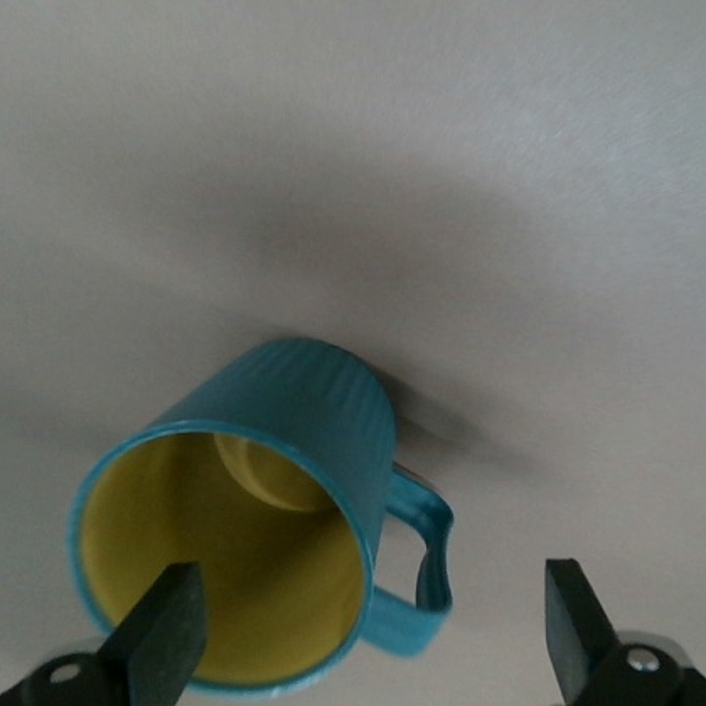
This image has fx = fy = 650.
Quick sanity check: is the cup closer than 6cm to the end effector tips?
no
